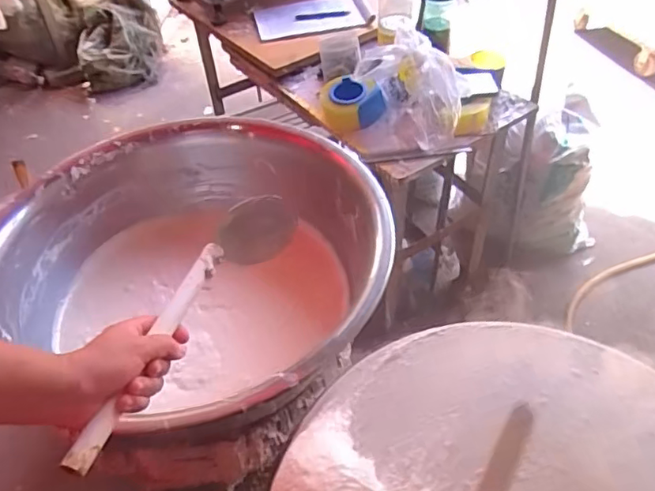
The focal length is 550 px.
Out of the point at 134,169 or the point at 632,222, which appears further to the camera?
the point at 632,222

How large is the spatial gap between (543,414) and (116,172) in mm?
763

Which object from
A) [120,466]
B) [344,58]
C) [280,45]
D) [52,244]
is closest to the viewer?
[120,466]

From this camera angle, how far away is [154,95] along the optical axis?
8.538 ft

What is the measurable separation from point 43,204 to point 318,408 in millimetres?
603

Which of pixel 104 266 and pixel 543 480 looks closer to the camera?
pixel 543 480

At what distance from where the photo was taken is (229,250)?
63.7cm

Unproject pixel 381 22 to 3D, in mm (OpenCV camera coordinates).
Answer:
(125, -521, 1292)

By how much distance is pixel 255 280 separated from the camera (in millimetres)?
913

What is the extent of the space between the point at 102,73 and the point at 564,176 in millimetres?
2060

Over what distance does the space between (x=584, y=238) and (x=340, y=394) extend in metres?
1.560

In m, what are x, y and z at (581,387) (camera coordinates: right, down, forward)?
(0.218, 0.122, 0.475)

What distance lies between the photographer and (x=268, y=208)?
2.020ft

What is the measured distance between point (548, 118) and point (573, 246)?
1.765 feet

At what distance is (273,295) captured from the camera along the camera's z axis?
894 millimetres

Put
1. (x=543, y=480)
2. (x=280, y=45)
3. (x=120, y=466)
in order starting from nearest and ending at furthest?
(x=543, y=480), (x=120, y=466), (x=280, y=45)

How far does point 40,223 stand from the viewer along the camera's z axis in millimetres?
847

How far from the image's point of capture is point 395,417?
0.461 meters

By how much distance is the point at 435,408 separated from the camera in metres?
0.463

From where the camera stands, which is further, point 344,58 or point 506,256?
point 506,256

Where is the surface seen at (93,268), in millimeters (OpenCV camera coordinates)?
(-385, 38, 914)

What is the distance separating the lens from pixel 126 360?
1.521 ft

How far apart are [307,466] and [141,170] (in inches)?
27.26
